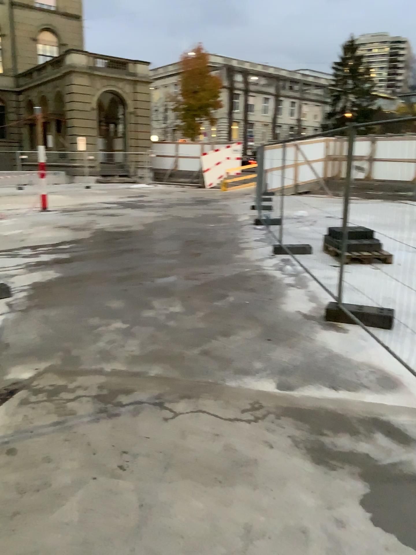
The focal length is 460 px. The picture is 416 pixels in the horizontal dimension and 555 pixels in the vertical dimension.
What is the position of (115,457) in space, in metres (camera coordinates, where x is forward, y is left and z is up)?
(2.53, 0.51, -1.02)

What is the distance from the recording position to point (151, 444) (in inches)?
105

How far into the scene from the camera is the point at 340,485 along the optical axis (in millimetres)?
2354

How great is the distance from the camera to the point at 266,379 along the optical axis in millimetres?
3596

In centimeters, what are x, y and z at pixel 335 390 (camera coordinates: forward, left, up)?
(343, -96, -89)

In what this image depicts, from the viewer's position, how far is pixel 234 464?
251 centimetres

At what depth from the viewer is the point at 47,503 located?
217 centimetres

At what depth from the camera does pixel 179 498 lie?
2.23m

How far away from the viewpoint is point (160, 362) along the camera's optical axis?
3.89 meters

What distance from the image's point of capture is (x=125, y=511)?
2.13 m

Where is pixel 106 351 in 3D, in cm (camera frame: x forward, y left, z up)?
(411, 90, -71)

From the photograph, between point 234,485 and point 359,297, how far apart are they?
10.00ft

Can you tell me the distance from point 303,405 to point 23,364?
231cm

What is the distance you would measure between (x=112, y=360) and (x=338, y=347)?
6.67 ft

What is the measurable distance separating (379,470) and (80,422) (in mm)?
1785

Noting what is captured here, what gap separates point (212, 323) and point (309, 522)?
111 inches

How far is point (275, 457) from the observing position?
8.46ft
